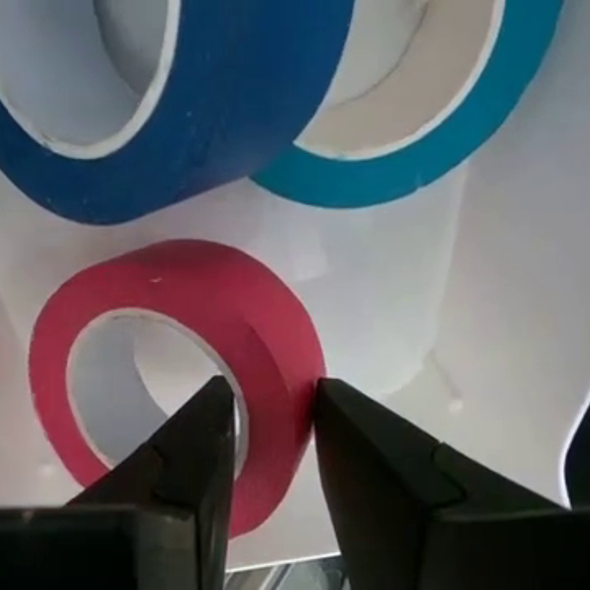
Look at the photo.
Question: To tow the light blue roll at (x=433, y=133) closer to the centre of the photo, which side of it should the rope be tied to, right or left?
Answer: Left.

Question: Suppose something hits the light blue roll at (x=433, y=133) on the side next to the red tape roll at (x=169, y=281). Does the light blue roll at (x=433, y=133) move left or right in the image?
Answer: Right.

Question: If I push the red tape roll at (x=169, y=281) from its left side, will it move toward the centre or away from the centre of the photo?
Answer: Toward the centre.

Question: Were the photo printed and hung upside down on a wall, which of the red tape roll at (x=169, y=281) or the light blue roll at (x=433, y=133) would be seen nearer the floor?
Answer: The light blue roll.

